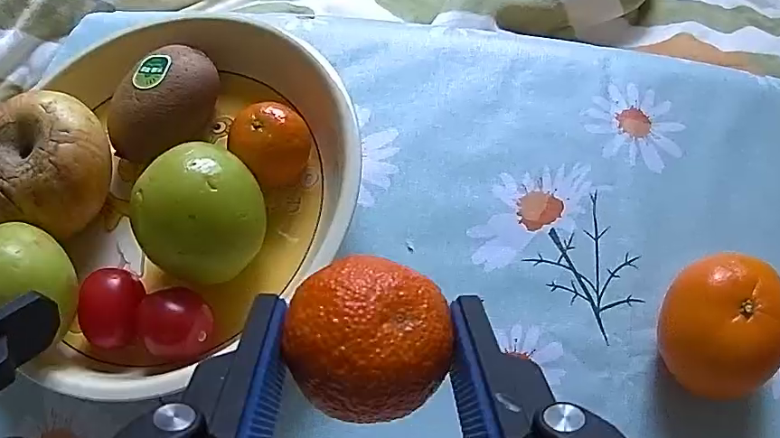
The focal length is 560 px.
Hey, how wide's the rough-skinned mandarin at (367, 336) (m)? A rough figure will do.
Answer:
approximately 0.03 m
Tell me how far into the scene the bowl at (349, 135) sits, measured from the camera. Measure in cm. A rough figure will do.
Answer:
approximately 23 cm
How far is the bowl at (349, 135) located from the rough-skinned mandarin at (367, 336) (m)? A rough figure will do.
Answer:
approximately 0.13 m
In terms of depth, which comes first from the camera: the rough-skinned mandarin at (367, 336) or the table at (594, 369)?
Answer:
the rough-skinned mandarin
